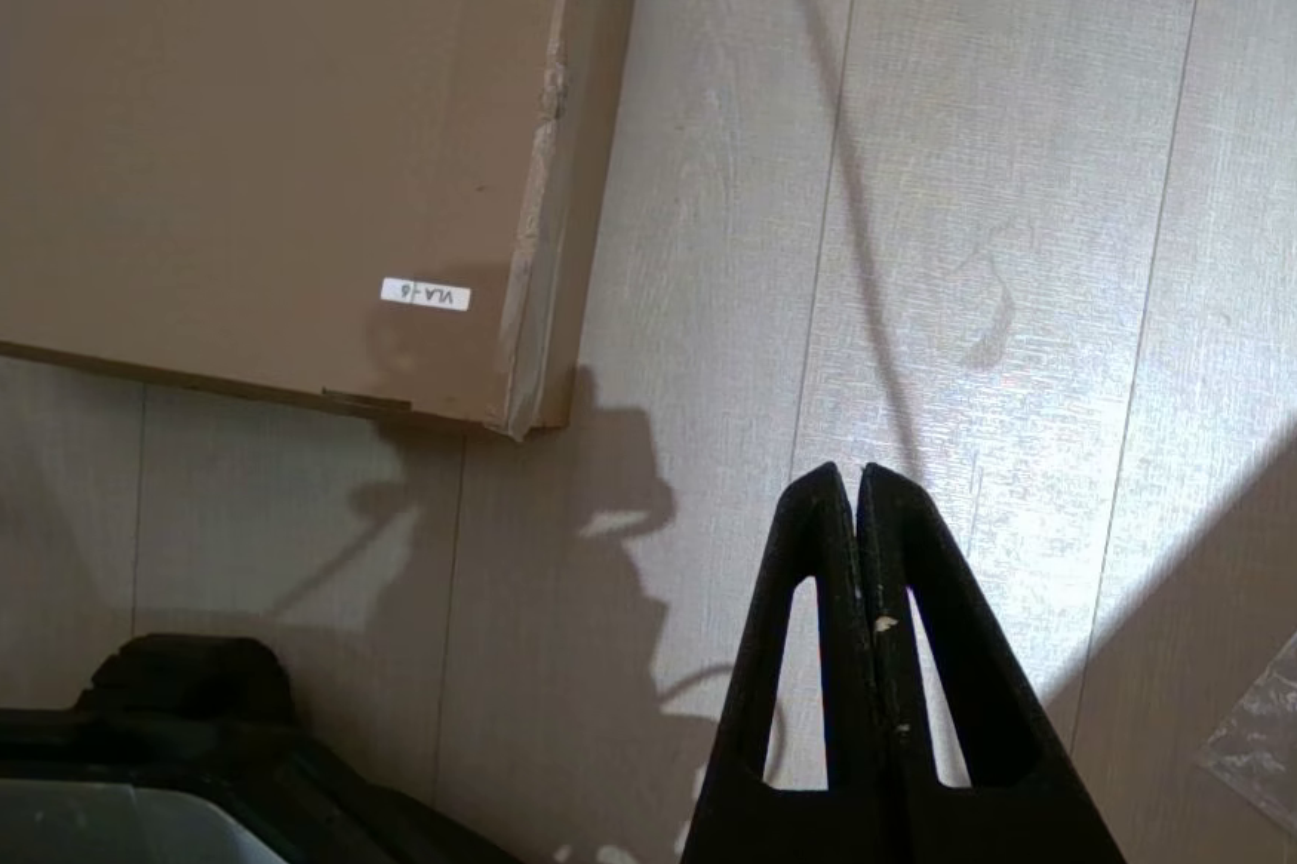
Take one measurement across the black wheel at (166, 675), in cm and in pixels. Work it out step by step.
True size ~ 10.4 cm
Opposite edges: (96, 671), (288, 682)
Size in the image = sqrt((288 - 96)**2 + (682 - 671)**2) = 192 px
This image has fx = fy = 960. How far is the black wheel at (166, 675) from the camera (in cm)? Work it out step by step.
Distance from the camera = focal length * true size / size in the image = 960 * 10.4 / 192 = 52.0 cm
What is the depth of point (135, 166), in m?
0.43
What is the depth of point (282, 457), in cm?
59.0
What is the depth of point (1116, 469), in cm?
58.2
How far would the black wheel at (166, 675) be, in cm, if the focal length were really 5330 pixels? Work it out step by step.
Distance from the camera = focal length * true size / size in the image = 5330 * 10.4 / 192 = 288.7 cm
